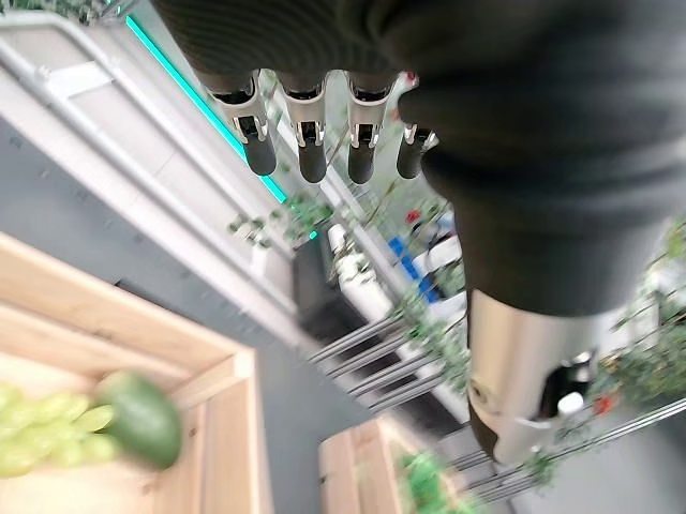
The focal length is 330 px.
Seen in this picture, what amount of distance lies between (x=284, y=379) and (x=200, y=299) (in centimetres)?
22.7

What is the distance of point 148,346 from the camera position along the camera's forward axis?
33.4 cm

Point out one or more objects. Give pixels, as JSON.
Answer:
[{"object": "green fruit", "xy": [138, 419]}]

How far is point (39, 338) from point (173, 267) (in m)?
0.287

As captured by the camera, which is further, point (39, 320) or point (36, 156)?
point (36, 156)

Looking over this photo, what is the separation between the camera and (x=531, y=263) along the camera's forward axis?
2.61 inches

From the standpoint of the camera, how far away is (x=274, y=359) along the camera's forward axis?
0.667 m

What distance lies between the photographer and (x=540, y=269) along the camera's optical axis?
0.066 m

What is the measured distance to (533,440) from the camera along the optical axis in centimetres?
10.5

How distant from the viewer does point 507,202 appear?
6.0 centimetres

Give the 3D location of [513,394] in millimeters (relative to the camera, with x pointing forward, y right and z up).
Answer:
(94, 46, -33)

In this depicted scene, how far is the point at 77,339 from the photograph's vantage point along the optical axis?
11.68 inches

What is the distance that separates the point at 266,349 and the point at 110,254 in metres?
0.308

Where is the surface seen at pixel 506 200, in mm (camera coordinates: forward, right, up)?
(60, 28, 14)

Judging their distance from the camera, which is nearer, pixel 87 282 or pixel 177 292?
pixel 87 282

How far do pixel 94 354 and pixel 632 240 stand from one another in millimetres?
392

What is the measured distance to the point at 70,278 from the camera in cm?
26.4

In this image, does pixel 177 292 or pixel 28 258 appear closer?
pixel 28 258
